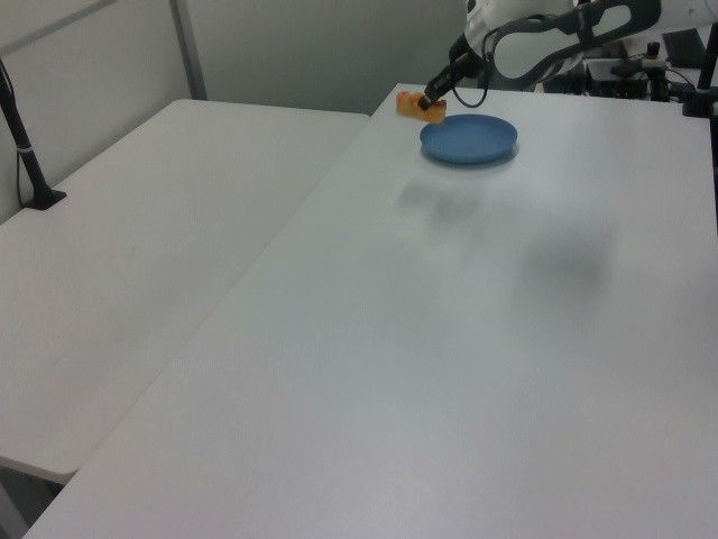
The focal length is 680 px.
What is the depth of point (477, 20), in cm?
117.1
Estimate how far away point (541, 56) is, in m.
1.03
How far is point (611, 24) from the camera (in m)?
0.96
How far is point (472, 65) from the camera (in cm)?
121.8
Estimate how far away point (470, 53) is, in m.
1.22
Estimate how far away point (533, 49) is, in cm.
103.0
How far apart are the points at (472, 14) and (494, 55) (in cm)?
16.2
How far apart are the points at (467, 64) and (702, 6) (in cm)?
40.4
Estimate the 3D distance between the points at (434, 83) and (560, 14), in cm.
25.1
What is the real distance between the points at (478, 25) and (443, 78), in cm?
11.8
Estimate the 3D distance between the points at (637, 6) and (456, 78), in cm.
38.8
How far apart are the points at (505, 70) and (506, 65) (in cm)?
0.8
